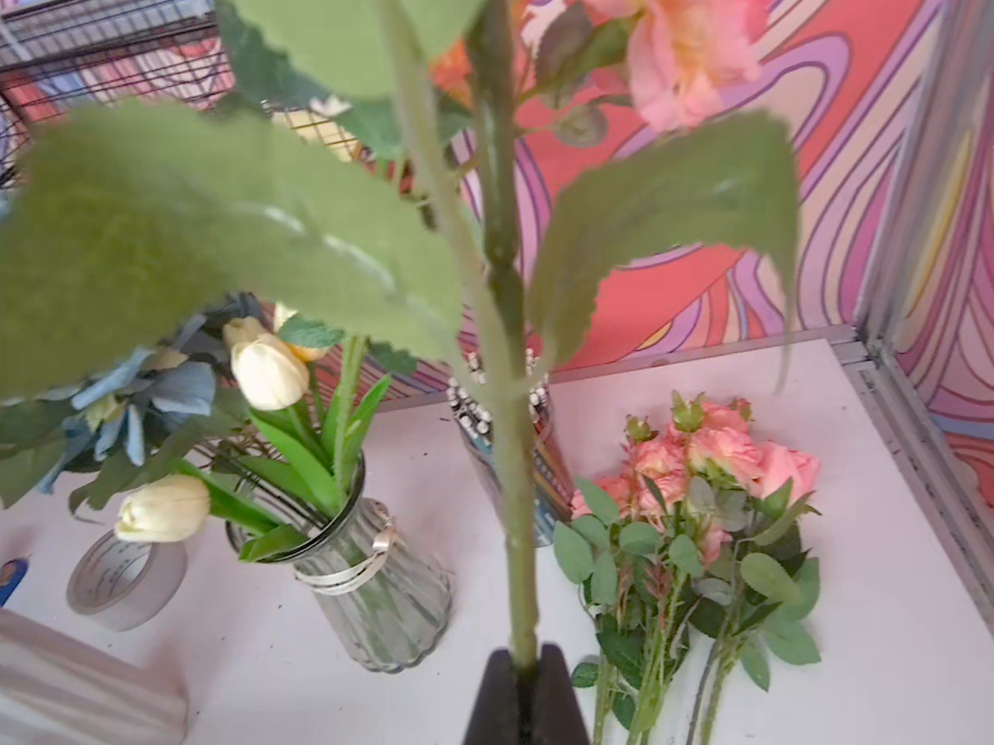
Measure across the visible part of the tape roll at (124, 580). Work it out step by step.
Real size ~ 11.4 cm
Opposite edges: (70, 577), (175, 590)
Apparent size = sqrt((175 - 70)**2 + (590 - 577)**2) = 106 px
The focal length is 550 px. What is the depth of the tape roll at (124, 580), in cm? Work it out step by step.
Distance = focal length * real size / apparent size = 550 * 11.4 / 106 = 59.2 cm
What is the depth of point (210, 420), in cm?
34.5
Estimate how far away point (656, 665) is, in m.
0.435
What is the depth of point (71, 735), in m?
0.417
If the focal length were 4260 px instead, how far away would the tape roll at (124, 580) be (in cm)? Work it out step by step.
Distance = focal length * real size / apparent size = 4260 * 11.4 / 106 = 458.2 cm
